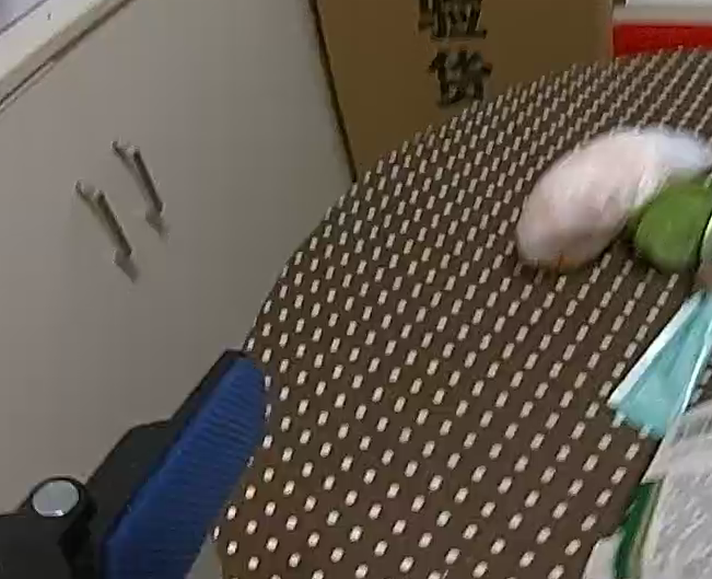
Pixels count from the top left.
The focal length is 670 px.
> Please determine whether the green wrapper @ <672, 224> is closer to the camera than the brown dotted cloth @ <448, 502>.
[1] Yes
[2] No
[2] No
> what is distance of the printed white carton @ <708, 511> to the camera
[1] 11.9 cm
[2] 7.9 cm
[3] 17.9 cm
[3] 17.9 cm
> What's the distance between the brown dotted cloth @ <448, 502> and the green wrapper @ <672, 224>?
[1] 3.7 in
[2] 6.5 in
[2] 6.5 in
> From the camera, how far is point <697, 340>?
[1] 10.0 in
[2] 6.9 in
[1] 10.0 in
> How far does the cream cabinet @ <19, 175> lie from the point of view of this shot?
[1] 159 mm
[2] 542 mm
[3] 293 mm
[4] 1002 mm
[2] 542 mm
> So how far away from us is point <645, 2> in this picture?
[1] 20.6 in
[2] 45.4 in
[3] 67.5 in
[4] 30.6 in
[2] 45.4 in
